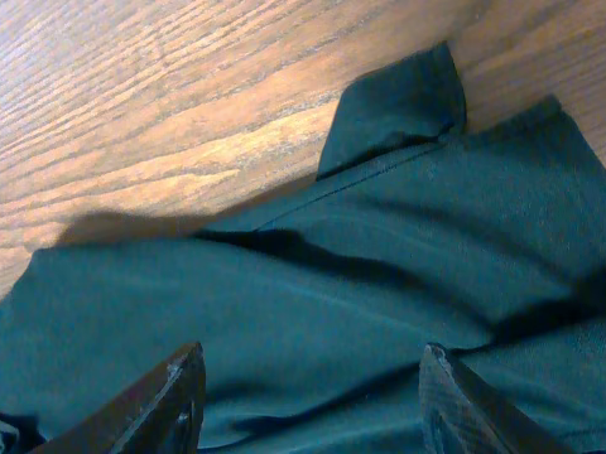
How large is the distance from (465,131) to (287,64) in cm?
10.7

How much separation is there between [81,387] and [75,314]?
5.5 centimetres

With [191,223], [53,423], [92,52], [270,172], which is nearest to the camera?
[270,172]

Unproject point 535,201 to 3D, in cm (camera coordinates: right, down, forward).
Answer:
(11.1, -1.2, 19.0)

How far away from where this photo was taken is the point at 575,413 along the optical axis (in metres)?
0.19

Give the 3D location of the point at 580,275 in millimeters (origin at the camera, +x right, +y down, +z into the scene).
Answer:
(129, 23, 186)

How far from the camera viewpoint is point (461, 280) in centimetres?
20.4

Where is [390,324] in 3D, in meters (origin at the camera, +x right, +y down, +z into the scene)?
(0.047, 0.052, 0.217)

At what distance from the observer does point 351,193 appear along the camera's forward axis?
220 mm

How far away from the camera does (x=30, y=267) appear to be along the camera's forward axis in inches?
12.27

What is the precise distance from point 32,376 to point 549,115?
386 millimetres

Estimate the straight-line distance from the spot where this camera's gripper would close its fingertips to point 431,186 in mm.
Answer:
139

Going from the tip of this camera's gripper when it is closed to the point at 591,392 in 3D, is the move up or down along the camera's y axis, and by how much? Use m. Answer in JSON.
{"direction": "down", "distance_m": 0.041}

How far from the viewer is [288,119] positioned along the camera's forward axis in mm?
238

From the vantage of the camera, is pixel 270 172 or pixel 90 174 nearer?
pixel 270 172

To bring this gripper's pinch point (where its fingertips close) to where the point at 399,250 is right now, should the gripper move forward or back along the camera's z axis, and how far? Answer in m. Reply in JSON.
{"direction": "forward", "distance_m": 0.121}

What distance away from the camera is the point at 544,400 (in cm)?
18.9

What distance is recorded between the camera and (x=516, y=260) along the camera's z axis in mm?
194

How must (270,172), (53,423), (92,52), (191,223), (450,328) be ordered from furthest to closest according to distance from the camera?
(53,423), (92,52), (191,223), (270,172), (450,328)

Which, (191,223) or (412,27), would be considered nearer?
(412,27)

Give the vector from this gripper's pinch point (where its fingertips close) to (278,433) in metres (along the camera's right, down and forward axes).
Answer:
(-0.017, 0.088, 0.149)

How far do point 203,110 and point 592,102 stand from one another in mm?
210

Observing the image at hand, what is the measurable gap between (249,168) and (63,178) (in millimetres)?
160

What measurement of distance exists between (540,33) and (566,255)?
10.4 cm

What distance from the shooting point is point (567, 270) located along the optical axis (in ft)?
0.61

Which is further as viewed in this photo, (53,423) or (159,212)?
(53,423)

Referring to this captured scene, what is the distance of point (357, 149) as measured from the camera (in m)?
0.22
